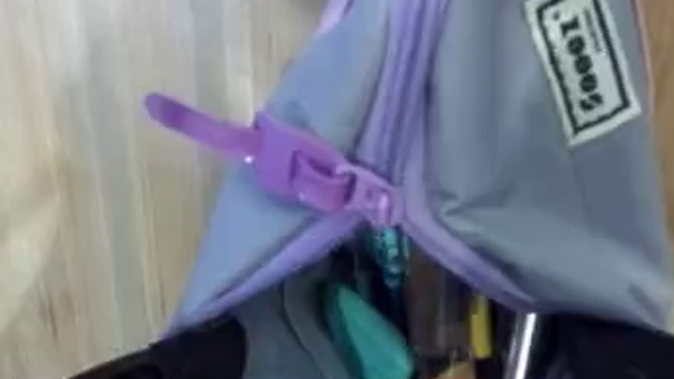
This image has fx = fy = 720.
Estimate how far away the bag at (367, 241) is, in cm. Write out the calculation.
Real size ≈ 12.0 cm
Endpoints: (198, 259), (661, 211)
Size in the image = sqrt((661 - 198)^2 + (259 - 211)^2) = 465 px
Depth = focal length * real size / size in the image = 720 * 12.0 / 465 = 18.6 cm
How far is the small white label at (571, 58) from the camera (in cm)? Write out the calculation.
Real size ≈ 2.1 cm
Endpoints: (545, 67), (620, 42)
Size in the image = sqrt((620 - 545)^2 + (67 - 42)^2) = 79 px
Depth = focal length * real size / size in the image = 720 * 2.1 / 79 = 19.1 cm
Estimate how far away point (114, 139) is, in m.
0.283
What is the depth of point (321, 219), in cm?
17.7
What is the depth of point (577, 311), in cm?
18.2
